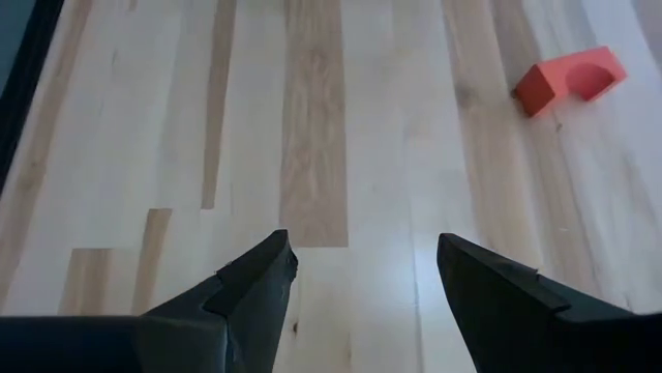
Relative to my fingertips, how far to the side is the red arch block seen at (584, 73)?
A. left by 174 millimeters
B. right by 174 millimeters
B.
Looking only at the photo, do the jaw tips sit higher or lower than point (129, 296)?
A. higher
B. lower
A.
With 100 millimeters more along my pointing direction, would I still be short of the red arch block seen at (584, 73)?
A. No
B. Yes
B.
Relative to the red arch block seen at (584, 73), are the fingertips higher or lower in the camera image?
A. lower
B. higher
A.
